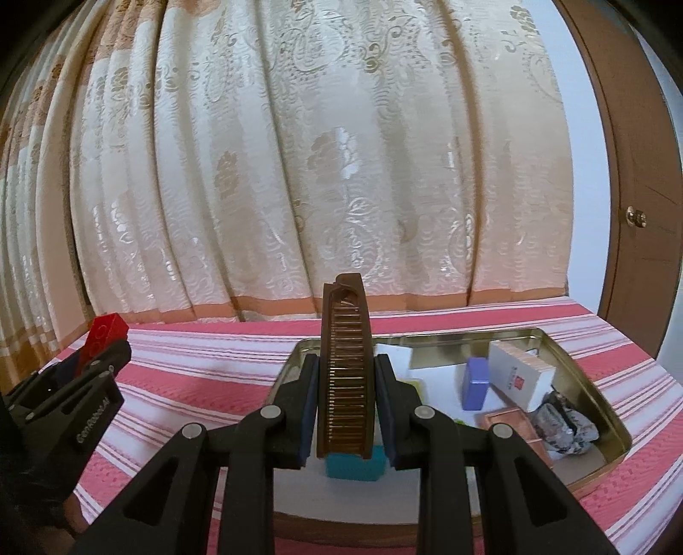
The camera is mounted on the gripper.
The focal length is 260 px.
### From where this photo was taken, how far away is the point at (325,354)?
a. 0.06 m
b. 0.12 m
b

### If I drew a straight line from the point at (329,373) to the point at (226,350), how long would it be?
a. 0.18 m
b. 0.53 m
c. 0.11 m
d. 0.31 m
d

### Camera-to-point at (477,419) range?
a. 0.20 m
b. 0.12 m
a

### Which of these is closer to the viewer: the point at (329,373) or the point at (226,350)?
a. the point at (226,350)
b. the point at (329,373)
b

